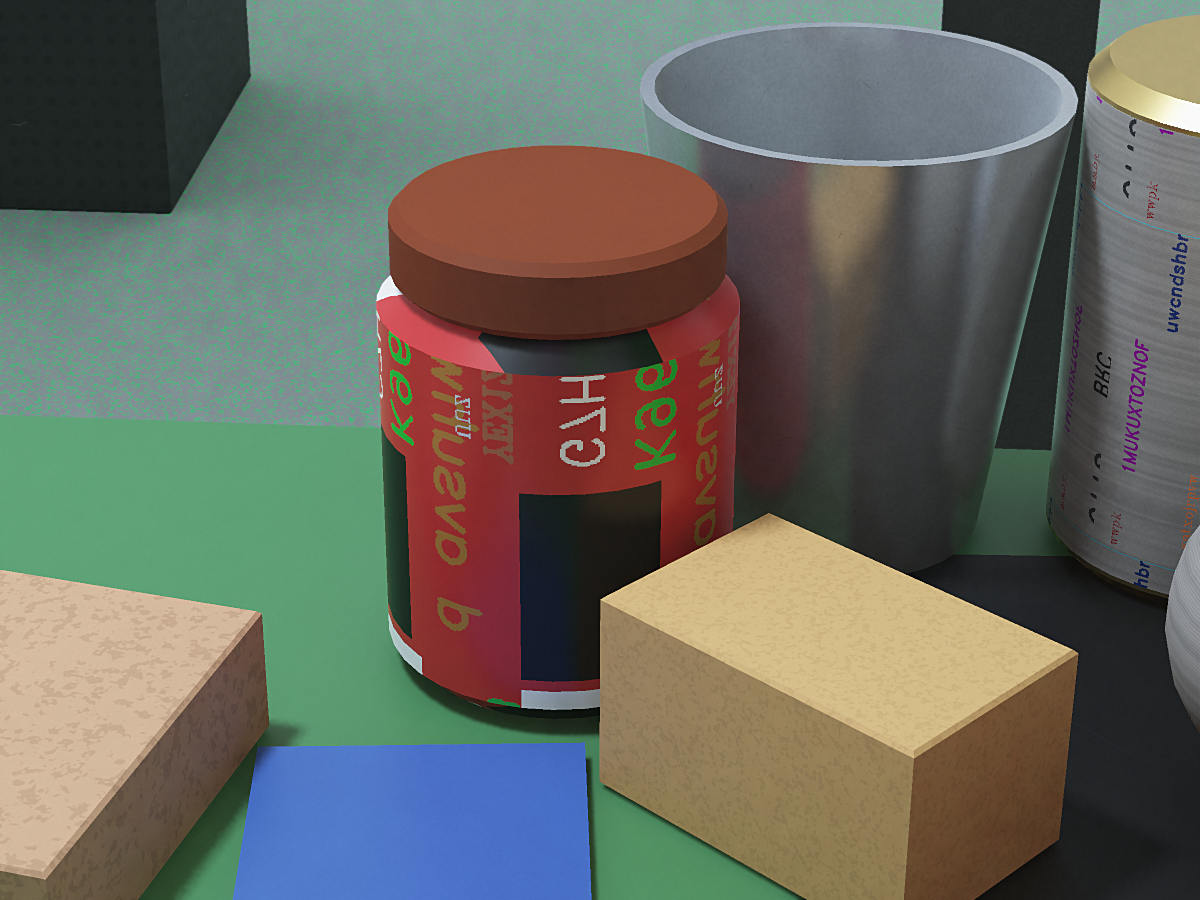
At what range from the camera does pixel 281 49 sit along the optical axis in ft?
10.835

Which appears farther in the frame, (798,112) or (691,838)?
(798,112)

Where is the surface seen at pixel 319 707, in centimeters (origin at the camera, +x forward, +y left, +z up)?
(50.0, 5.5, -5.1)

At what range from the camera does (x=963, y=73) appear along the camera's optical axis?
559mm

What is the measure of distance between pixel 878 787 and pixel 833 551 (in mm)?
63

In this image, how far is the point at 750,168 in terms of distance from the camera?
496 mm

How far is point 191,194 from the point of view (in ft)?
9.328

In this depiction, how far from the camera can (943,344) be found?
51.5 centimetres

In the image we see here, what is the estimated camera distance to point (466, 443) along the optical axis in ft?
1.534

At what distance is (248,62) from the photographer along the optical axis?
3.175 meters

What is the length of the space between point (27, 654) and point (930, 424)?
0.619 ft

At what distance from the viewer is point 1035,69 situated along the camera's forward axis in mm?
542

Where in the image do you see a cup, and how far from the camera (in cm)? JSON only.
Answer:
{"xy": [869, 261], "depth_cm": 50.0}

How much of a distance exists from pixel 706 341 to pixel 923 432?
7.6cm

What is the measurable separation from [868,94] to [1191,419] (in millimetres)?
111

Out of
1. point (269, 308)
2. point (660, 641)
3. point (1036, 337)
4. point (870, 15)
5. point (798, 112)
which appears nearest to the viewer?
point (660, 641)

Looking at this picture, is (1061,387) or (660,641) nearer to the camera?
(660,641)

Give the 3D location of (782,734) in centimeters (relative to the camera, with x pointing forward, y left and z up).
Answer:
(43.4, -3.1, -4.9)
